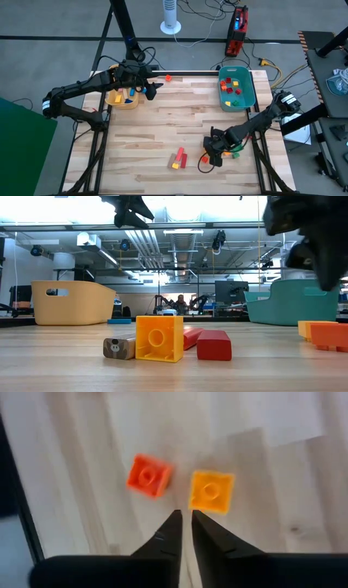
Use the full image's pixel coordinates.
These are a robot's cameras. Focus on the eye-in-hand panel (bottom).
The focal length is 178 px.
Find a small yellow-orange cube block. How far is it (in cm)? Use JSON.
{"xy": [211, 490], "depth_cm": 14.7}
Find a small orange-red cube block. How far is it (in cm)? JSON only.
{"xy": [149, 475], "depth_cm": 15.6}
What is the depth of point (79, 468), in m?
0.197
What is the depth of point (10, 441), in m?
0.215
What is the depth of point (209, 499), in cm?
14.7
